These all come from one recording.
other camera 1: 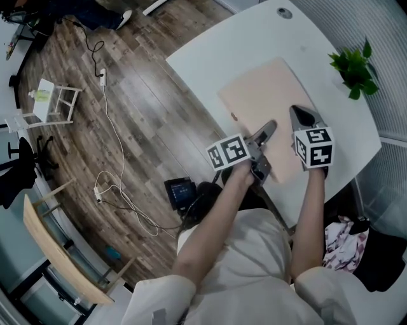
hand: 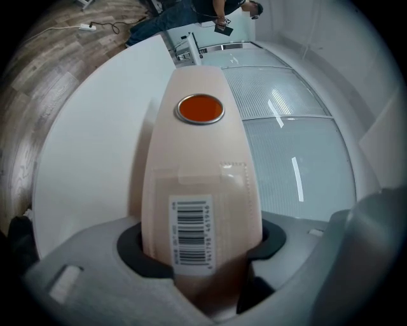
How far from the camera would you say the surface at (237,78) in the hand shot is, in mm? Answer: 1022mm.
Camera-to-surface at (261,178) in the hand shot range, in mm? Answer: 660mm.
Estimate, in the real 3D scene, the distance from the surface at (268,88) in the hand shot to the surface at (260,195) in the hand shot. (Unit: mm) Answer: 1251mm.
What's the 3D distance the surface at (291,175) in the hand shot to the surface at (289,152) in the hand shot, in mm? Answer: 196mm.
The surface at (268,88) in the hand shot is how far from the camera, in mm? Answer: 877mm.
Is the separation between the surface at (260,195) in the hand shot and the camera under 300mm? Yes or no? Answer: No.
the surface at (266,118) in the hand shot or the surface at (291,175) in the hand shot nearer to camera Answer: The surface at (291,175) in the hand shot.
